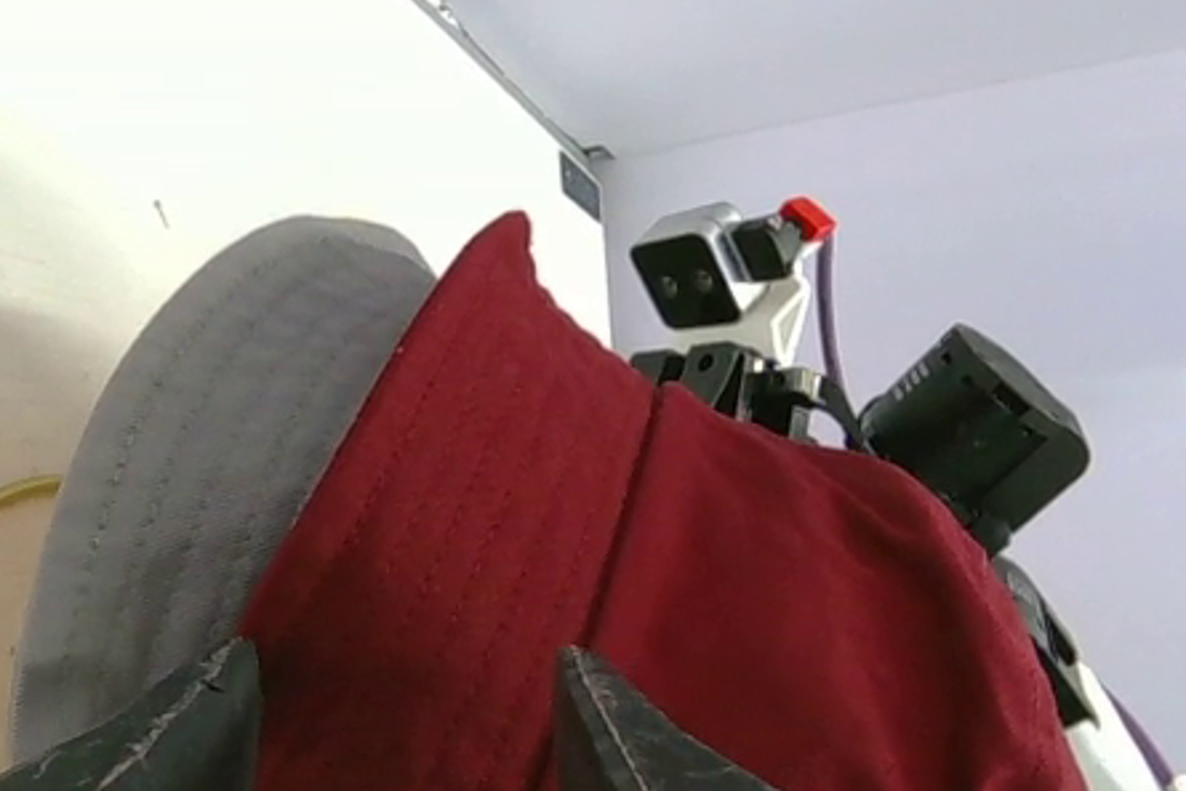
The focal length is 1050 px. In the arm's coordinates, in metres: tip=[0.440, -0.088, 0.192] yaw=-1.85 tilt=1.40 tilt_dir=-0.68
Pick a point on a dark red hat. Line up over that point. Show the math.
Dark red hat: pixel (523, 502)
Spot straight below the gripper: (313, 673)
Error right in the image ≈ 0.027 m
Error up in the image ≈ 0.032 m
Image right, in the arm's axes = (cos(yaw), sin(yaw)) = (cos(-1.85), sin(-1.85)) = (-0.276, -0.961)
Image up, in the arm's axes = (-sin(yaw), cos(yaw)) = (0.961, -0.276)
Move = error right × image right + error up × image up = 0.027 × (-0.276, -0.961) + 0.032 × (0.961, -0.276) = (0.023, -0.035) m
New position = tip + move = (0.440, -0.088) + (0.023, -0.035) = (0.463, -0.123) m
Length of the move = √(0.023² + (-0.035)²) = 0.042 m
Lined up to begin with (within 0.02 m)? 0.042 ≥ 0.02, so no
